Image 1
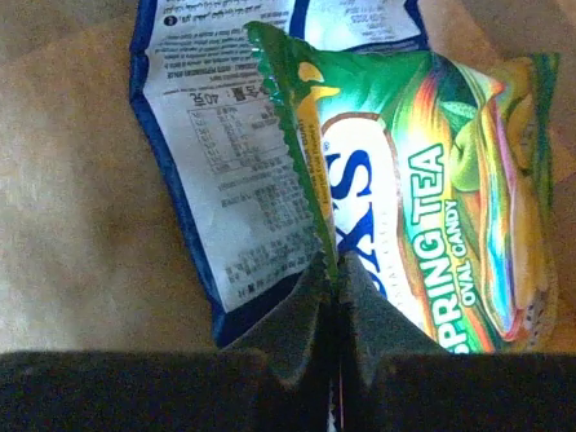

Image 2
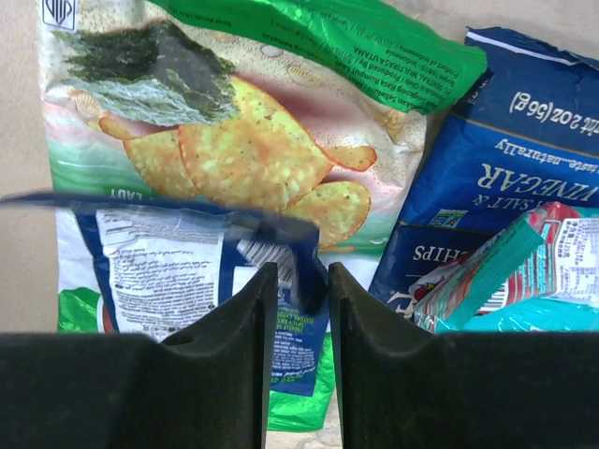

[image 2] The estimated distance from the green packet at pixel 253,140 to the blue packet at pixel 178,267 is 0.075 m.
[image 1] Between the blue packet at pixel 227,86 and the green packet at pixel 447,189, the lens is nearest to the green packet.
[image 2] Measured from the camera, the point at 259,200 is 0.183 m away.
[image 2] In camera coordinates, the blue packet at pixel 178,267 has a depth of 0.187 m.
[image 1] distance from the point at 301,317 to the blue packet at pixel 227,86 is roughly 0.096 m
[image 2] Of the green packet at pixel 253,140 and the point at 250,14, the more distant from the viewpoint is the green packet at pixel 253,140.
